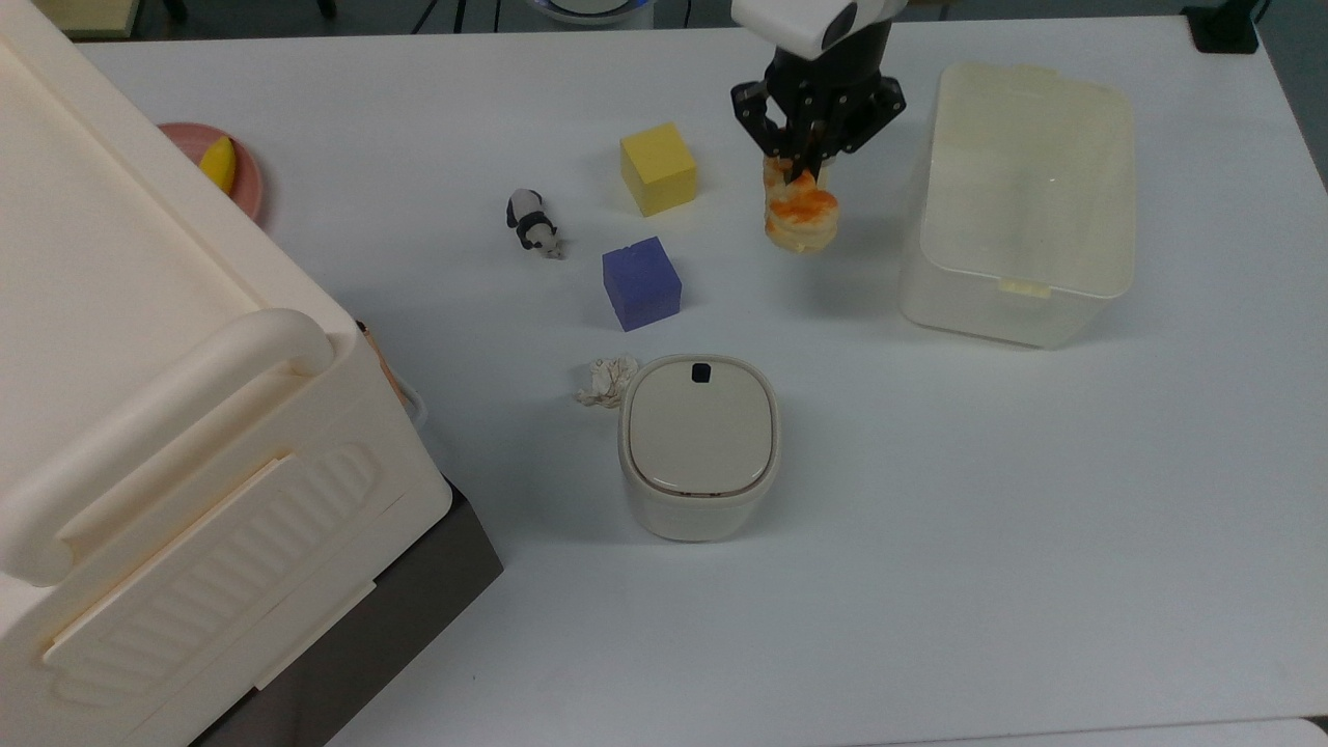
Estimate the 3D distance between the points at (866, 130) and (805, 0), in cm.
17.3
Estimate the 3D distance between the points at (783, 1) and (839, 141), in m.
0.185
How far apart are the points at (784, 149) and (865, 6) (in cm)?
16.3
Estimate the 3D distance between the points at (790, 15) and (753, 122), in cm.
14.2
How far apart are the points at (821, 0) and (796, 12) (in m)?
0.017
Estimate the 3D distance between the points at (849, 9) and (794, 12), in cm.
3.6
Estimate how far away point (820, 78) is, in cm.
63.3
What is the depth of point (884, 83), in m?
0.683
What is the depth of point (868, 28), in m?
0.603
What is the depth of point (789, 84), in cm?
66.4
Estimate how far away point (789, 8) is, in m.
0.552
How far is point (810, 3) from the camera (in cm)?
55.0
